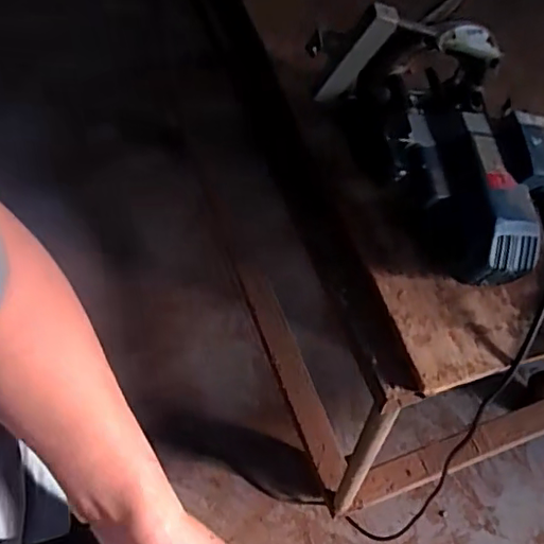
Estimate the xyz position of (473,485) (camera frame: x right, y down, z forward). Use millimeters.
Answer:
(438, 463, 1253)

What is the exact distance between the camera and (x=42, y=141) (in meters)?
1.876

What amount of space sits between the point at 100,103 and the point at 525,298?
141.8 centimetres

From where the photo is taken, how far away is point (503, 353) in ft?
2.127

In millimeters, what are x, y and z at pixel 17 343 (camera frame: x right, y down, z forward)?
(-139, 40, 347)

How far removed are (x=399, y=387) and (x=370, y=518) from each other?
0.646 meters

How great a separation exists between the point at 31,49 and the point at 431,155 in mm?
1364

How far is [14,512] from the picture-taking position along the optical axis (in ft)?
1.421

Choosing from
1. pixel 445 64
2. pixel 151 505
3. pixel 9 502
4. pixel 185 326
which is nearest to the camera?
pixel 151 505

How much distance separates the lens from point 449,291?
2.238ft

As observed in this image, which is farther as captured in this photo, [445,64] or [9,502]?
[445,64]

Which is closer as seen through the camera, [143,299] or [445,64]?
[445,64]

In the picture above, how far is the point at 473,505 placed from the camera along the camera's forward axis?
1.231 metres

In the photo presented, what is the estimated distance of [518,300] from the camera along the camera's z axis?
68.5 centimetres

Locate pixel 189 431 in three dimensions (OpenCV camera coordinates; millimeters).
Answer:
(-185, 361, 1368)

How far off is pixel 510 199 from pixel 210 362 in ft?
3.149

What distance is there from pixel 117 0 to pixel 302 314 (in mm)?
882

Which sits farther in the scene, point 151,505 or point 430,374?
point 430,374

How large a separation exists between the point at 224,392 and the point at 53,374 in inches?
42.34

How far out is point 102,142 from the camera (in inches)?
73.12

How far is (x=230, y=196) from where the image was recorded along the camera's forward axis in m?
1.711

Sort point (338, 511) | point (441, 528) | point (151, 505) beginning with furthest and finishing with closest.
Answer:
1. point (441, 528)
2. point (338, 511)
3. point (151, 505)

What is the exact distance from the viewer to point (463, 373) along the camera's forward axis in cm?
63.4
